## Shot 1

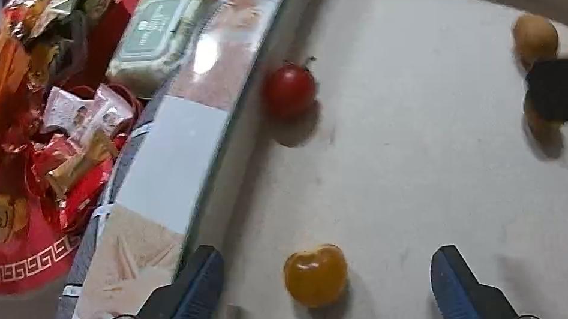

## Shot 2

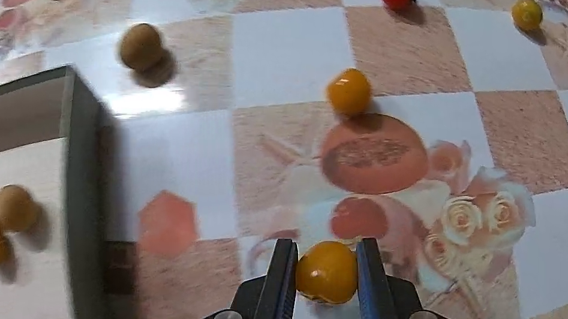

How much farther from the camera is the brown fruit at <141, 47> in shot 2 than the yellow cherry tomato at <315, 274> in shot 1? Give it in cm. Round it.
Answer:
5
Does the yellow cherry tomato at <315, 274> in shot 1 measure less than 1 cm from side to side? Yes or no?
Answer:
No
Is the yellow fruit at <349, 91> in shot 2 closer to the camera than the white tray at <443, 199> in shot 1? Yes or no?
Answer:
No
